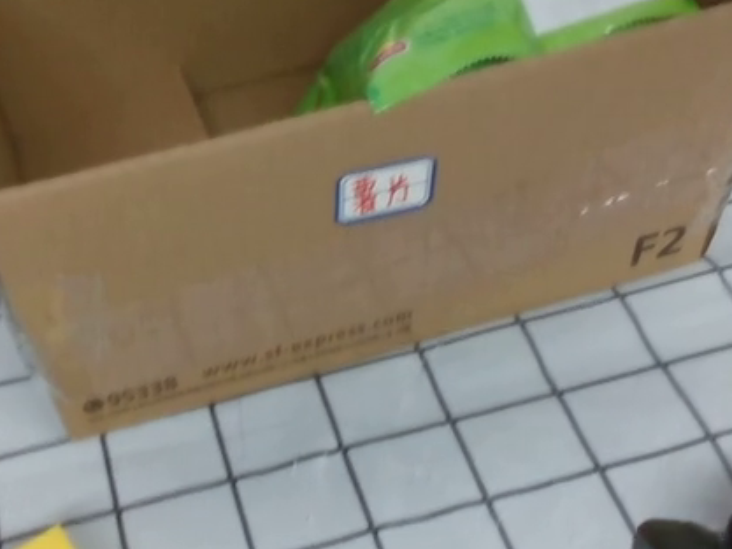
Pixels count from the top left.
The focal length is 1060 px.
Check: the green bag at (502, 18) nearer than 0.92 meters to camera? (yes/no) yes
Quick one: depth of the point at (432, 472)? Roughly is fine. 0.45 meters
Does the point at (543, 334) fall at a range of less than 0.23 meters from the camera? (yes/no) no
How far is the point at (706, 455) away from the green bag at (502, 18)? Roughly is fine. 0.20 meters
